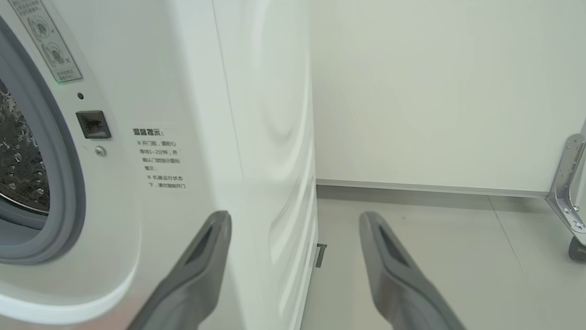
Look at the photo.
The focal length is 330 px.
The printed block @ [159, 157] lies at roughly 0.23 m from the camera.
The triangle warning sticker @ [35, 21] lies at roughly 0.22 m from the camera.
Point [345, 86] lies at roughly 0.82 m from the camera.
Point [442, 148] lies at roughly 0.84 m from the camera.
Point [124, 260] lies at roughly 0.31 m from the camera.
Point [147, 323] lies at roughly 0.06 m from the camera.
